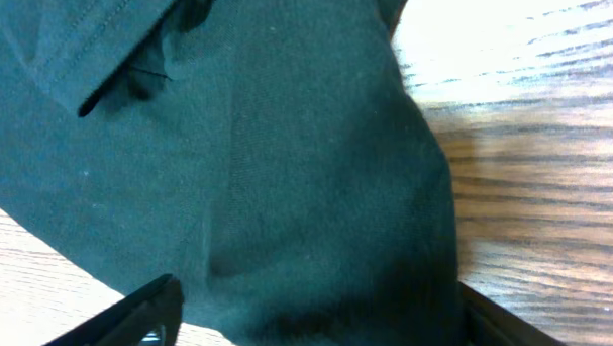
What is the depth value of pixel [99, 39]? 11.3 centimetres
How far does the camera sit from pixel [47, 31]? 11.6 centimetres
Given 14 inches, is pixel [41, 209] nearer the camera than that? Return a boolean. true
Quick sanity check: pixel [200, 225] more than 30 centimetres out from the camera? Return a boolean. false
